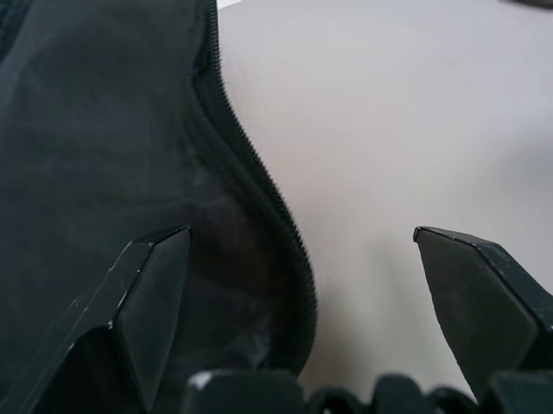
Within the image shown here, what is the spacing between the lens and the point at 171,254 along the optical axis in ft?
0.276

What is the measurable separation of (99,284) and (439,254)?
3.23 inches

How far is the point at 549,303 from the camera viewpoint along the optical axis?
6.1cm

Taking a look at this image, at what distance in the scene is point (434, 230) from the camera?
98 mm

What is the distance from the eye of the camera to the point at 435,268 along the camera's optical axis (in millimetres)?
92

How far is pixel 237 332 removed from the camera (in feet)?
0.352

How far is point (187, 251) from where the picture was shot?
0.098 metres

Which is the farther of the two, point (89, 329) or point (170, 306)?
point (170, 306)

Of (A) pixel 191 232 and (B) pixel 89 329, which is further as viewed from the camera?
(A) pixel 191 232

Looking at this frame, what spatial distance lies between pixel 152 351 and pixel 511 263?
7.6cm

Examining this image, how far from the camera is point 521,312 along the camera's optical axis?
61 millimetres

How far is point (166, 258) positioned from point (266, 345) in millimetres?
47

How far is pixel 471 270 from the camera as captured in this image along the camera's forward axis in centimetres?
7.5

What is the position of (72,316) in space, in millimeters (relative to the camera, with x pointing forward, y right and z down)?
(60, -36, 19)

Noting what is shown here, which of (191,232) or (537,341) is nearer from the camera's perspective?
(537,341)

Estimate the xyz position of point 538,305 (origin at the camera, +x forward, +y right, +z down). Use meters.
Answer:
(0.060, 0.047, 0.018)

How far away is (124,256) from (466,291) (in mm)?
76

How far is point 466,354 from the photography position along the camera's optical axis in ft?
0.247

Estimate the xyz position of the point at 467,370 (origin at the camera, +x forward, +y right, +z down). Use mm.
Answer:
(74, 42, 36)

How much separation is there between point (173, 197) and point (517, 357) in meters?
0.110
